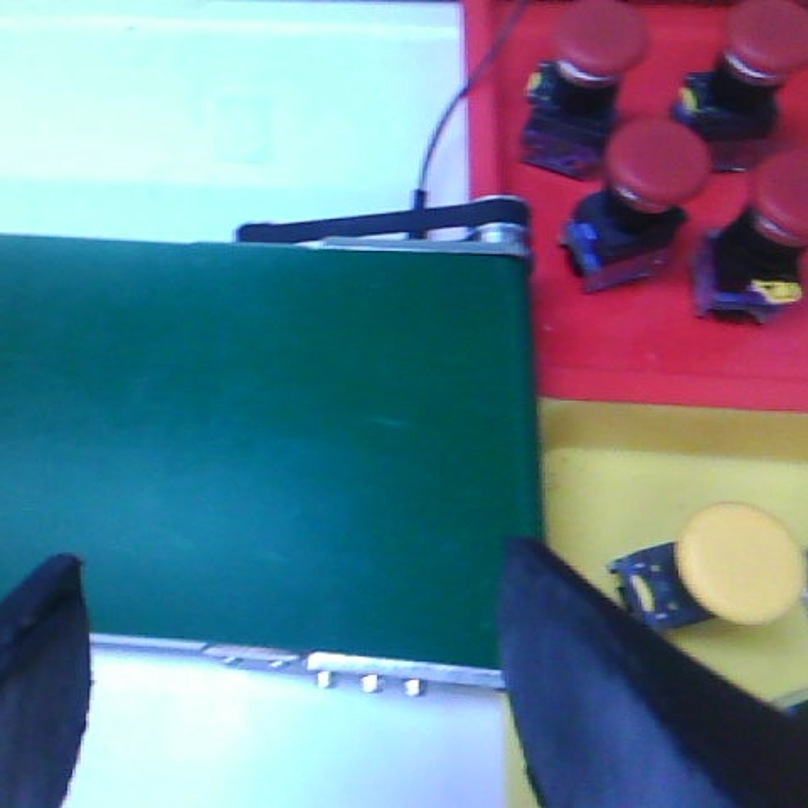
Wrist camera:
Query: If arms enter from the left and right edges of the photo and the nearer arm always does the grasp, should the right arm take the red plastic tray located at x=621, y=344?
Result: yes
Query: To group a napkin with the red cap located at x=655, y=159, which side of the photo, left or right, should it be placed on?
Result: right
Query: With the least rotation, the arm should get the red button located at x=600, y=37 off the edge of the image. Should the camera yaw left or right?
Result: left
